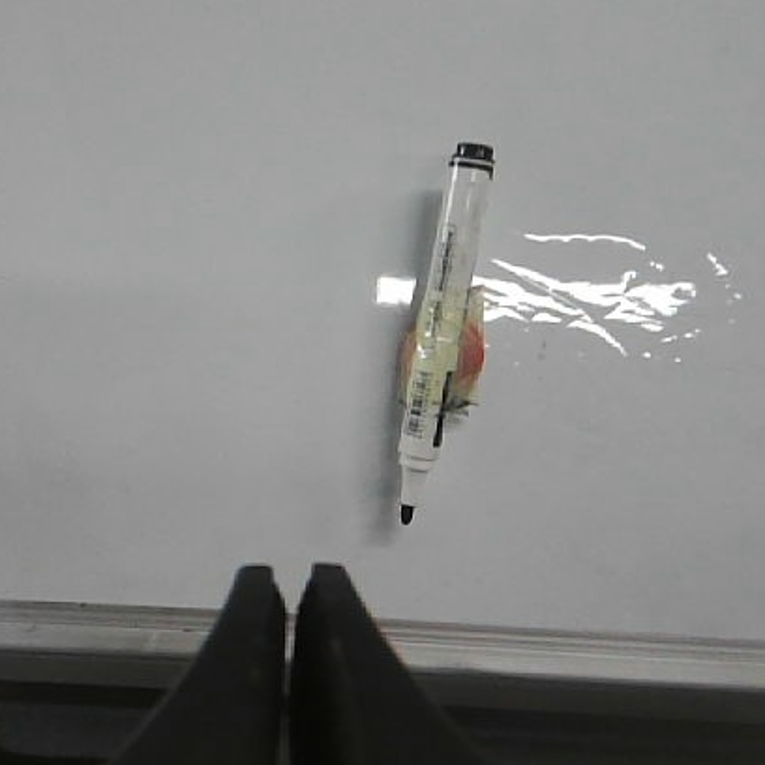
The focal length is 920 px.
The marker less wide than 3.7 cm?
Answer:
Yes.
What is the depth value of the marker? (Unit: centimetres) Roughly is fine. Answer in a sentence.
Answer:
The marker has a depth from the camera of 32 cm.
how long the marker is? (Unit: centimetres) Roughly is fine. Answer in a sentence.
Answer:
The estimate for the length of the marker is 14 cm.
